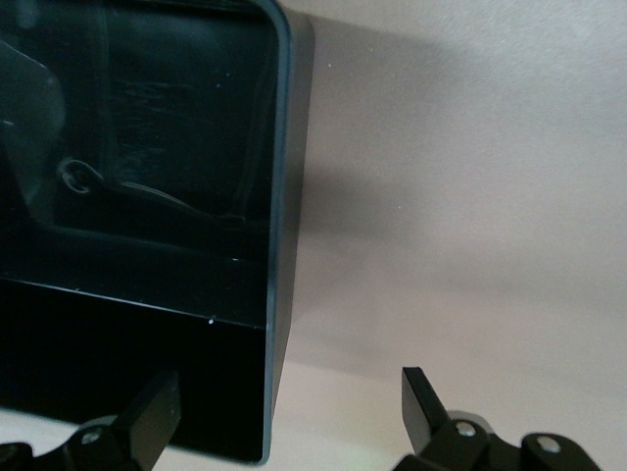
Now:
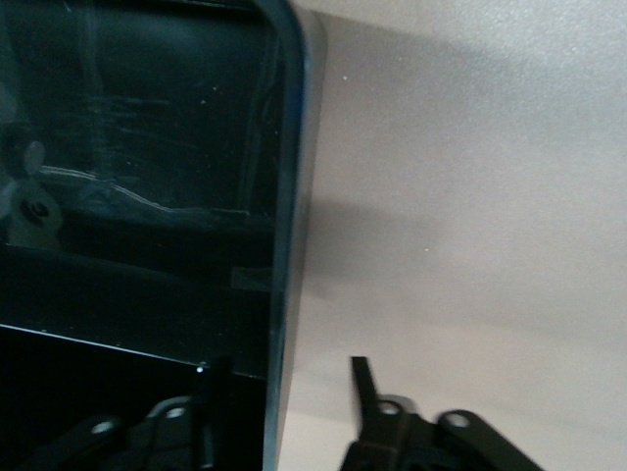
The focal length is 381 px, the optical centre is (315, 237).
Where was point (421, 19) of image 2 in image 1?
[386, 19]
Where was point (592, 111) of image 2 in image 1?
[521, 89]
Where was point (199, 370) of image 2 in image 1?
[210, 322]
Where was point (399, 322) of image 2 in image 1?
[380, 273]
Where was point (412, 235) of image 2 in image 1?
[388, 195]
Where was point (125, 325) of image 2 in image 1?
[148, 281]
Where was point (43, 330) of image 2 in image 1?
[76, 288]
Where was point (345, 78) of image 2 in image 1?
[329, 65]
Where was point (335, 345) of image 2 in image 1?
[327, 297]
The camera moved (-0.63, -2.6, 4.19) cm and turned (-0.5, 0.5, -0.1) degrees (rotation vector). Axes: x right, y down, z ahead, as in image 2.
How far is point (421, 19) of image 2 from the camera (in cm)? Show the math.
Match in image 1: (386, 19)
Lens distortion: small
Without the rotation = (386, 19) rotated by (0.5, -0.5, 0.1) degrees = (383, 15)
Disparity in x = 383 - 421 = -38 px
Pixels from centre = 383 - 315 = 68 px
Depth = (focal length * move right - pixels from centre * move ahead) / disparity = (381 * (-0.63) - 68 * 4.19) / (-38) = (-240.03 - 284.92) / (-38) = -524.95 / (-38) = 13.8 cm
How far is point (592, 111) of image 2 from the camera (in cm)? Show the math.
Match in image 1: (521, 89)
Lens distortion: small
Without the rotation = (521, 89) rotated by (0.5, -0.5, 0.1) degrees = (518, 86)
Disparity in x = 518 - 592 = -74 px
Pixels from centre = 518 - 315 = 203 px
Depth = (focal length * move right - pixels from centre * move ahead) / disparity = (381 * (-0.63) - 203 * 4.19) / (-74) = (-240.03 - 850.57) / (-74) = -1090.6 / (-74) = 14.7 cm
